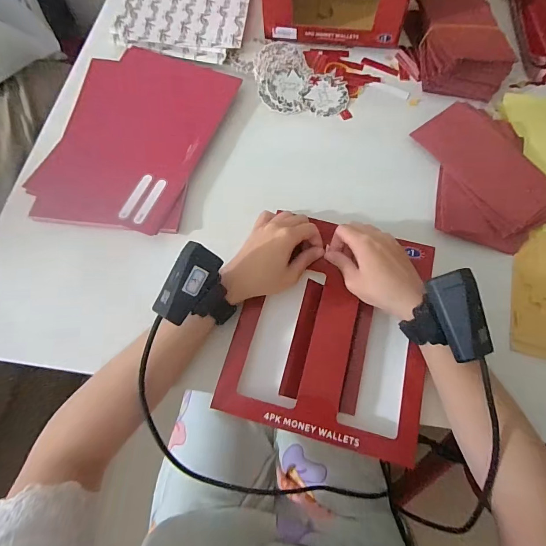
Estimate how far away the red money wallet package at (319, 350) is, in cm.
35.9
